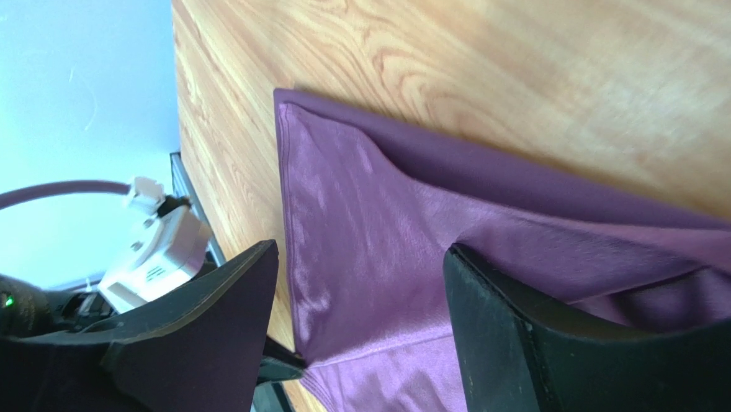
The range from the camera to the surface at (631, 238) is 10.4 cm.
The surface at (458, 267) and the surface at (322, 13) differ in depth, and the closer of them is the surface at (458, 267).
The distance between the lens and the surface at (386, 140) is 18.0 cm.
